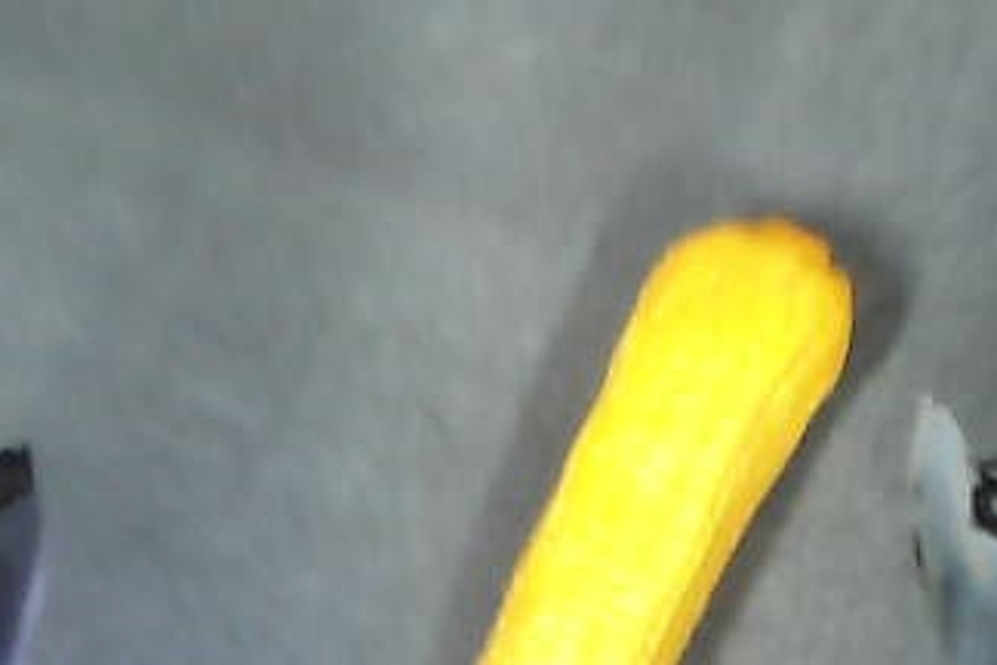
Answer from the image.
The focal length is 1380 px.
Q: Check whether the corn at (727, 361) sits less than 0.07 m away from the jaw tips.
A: No.
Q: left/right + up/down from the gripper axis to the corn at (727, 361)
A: 0.047 m to the right / 0.051 m down.
